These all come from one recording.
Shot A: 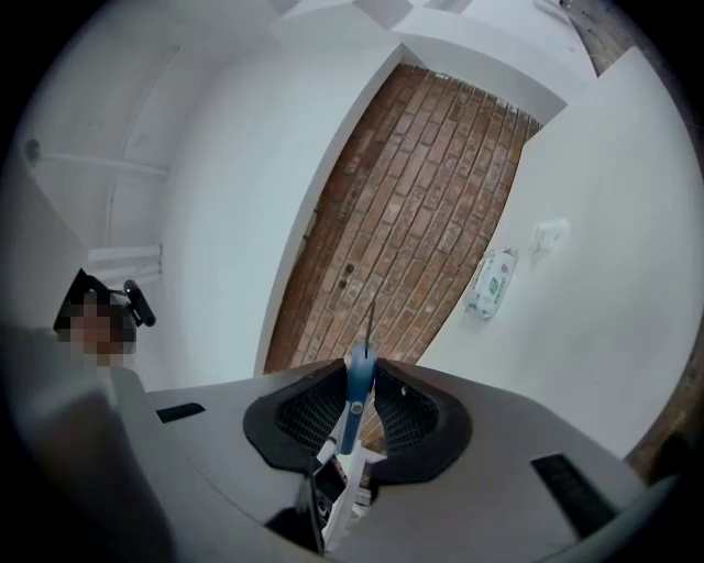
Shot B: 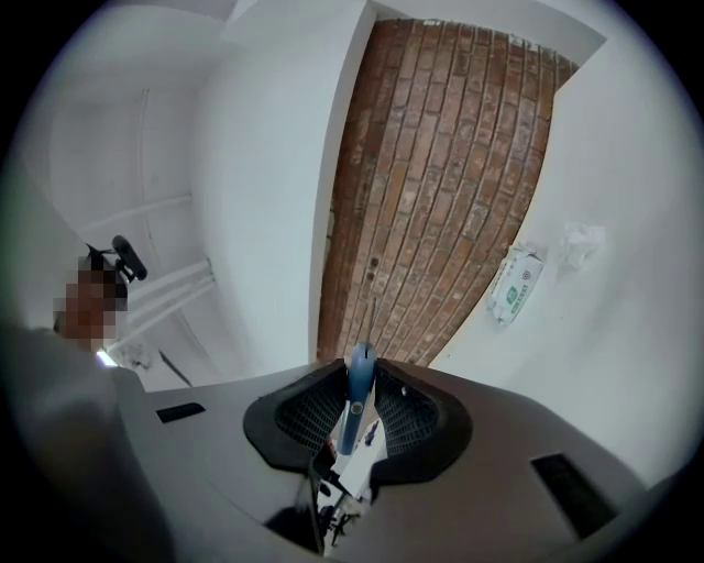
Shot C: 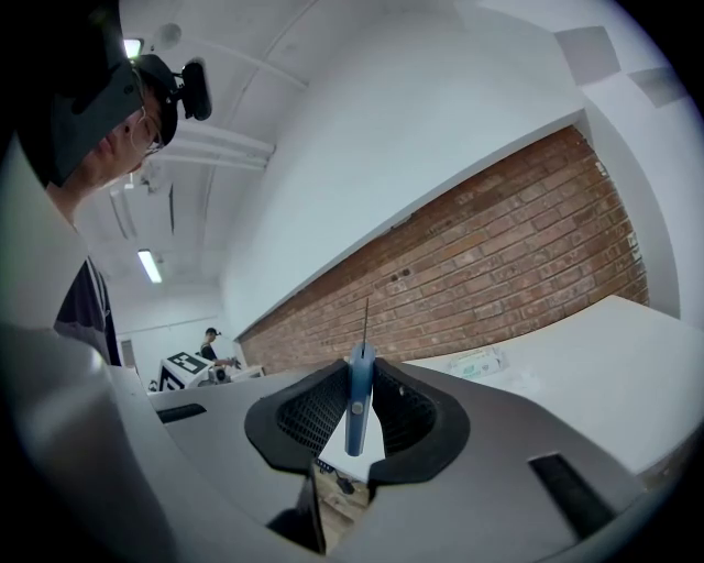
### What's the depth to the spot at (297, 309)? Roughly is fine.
1420 mm

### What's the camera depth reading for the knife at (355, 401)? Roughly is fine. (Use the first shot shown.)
100 mm

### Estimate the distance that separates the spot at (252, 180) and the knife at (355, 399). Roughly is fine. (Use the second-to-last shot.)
917 mm

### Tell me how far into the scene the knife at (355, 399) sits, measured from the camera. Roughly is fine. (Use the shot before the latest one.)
99 mm

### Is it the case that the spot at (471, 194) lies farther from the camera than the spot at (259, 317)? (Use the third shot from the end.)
no

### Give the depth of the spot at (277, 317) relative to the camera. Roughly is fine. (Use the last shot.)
1712 mm

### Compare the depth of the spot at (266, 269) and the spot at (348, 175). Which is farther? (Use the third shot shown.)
the spot at (266, 269)

